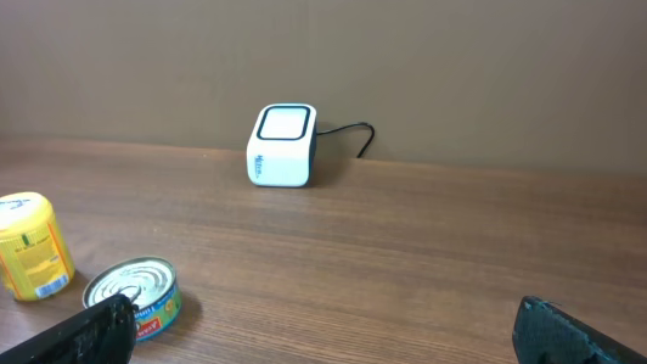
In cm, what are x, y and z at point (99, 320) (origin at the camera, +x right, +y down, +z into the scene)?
(-4.6, 2.9, 8.2)

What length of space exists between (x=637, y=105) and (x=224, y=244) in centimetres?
56.7

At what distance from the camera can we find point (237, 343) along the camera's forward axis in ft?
1.05

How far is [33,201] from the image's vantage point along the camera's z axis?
0.36 m

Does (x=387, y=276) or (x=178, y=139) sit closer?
(x=387, y=276)

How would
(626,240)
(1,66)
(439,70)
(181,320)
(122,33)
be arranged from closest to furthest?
(181,320), (626,240), (439,70), (122,33), (1,66)

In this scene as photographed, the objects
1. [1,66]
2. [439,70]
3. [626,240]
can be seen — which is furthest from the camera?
[1,66]

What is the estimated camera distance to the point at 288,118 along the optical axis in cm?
58.7

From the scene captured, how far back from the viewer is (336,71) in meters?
0.60

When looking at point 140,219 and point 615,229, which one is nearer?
point 615,229

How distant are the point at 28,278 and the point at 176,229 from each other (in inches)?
6.04

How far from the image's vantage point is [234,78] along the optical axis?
0.65 meters

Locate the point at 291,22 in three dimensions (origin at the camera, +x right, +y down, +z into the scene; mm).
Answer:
(-49, -242, 589)

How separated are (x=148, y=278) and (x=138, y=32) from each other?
488 mm

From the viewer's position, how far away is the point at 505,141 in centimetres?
58.8

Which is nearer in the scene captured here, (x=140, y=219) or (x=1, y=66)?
(x=140, y=219)

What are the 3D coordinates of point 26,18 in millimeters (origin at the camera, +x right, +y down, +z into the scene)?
(-541, -297, 703)

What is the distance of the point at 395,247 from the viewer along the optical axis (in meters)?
0.43

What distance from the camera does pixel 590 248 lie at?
16.14 inches

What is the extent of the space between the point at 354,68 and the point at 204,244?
338 mm

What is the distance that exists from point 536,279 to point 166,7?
644 millimetres

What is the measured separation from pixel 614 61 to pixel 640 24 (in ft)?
0.16

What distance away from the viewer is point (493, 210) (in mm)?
486
